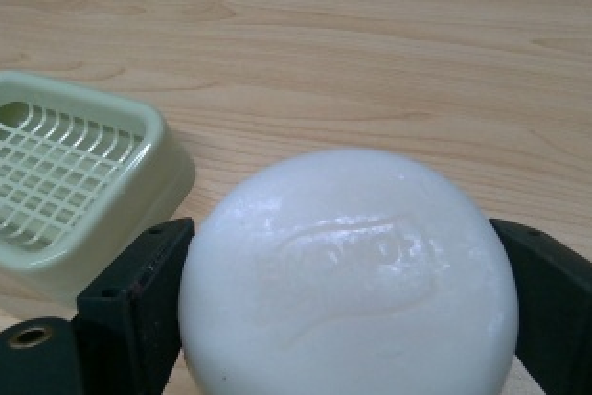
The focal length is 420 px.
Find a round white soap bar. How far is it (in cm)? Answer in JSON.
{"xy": [347, 290], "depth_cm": 7.2}
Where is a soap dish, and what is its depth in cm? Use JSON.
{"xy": [46, 167], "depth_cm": 19.6}
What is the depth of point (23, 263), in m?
0.143
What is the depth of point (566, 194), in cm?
16.3
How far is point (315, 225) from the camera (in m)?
0.076
